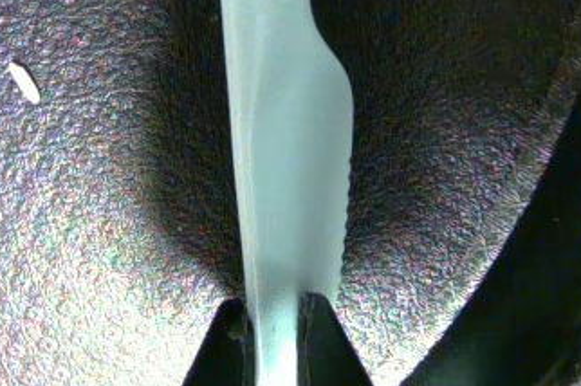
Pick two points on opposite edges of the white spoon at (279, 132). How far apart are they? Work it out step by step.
True span ≈ 1.9 cm
Edges: (231, 136), (352, 127)
Span in the image = sqrt((352 - 231)^2 + (136 - 127)^2) = 121 px
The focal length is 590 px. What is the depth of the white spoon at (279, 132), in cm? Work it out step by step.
Depth = focal length * true span / span in the image = 590 * 1.9 / 121 = 9.3 cm
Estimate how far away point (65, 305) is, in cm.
10.3
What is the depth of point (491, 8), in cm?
8.8
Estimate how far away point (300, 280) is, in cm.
9.9
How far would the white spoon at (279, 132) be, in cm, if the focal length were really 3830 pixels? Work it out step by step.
Depth = focal length * true span / span in the image = 3830 * 1.9 / 121 = 60.1 cm
